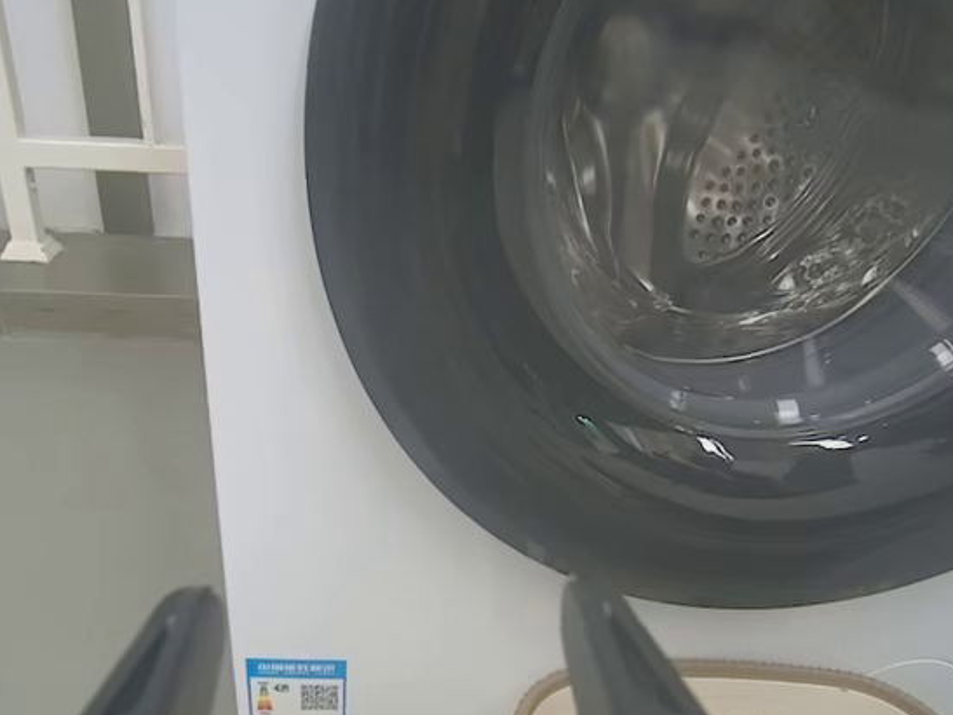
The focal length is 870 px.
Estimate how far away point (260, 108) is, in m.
0.364
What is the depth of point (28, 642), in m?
0.715
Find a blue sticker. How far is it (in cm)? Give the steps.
Position in the image: (297, 687)
Edge pixels: (248, 710), (344, 710)
Span in the image = 344 - 248 = 96 px
True span ≈ 6.2 cm
Distance = focal length * true span / span in the image = 870 * 6.2 / 96 = 56.2 cm
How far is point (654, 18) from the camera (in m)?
0.380
